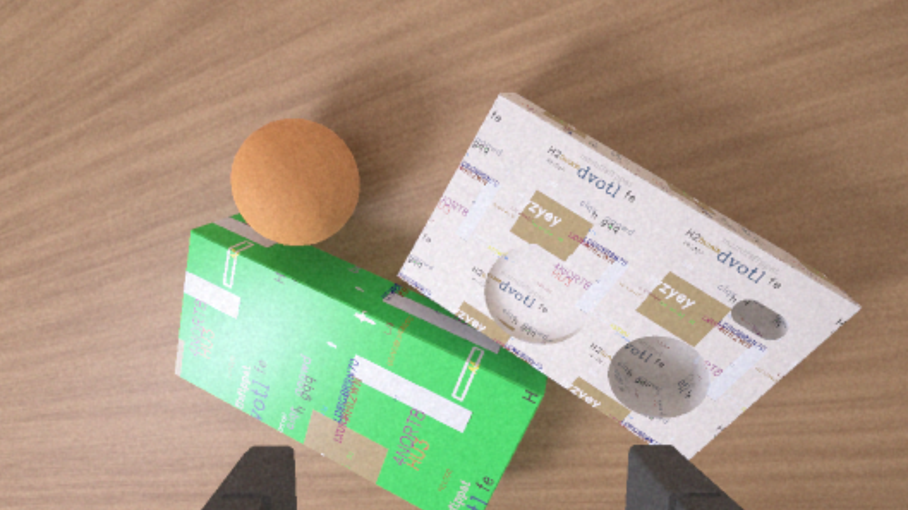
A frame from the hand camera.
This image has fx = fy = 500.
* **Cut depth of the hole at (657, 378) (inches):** 0.9 inches
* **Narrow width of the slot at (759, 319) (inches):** 0.4 inches
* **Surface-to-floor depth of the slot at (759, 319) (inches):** 0.5 inches
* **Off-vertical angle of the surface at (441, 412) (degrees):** 90 degrees
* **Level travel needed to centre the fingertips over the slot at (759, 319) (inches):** 3.2 inches
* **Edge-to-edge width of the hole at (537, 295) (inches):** 1.7 inches
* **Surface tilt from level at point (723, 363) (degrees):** 0 degrees
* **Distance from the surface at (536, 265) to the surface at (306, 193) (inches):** 3.8 inches
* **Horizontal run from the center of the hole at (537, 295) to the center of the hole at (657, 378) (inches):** 2.2 inches
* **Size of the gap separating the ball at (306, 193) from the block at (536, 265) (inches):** 1.3 inches
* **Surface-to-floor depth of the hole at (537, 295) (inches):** 0.2 inches
